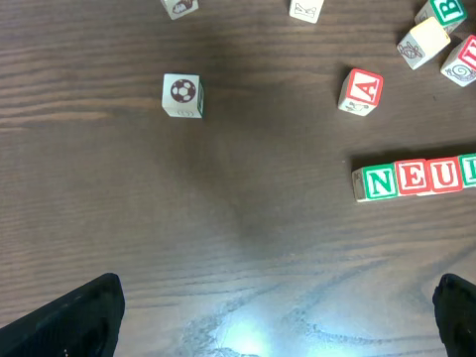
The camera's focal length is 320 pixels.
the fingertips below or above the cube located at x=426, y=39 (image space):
below
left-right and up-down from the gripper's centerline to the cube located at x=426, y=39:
right: 14.1 cm and up: 5.8 cm
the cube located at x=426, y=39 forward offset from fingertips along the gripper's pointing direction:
25.5 cm
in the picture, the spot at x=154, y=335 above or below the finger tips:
below
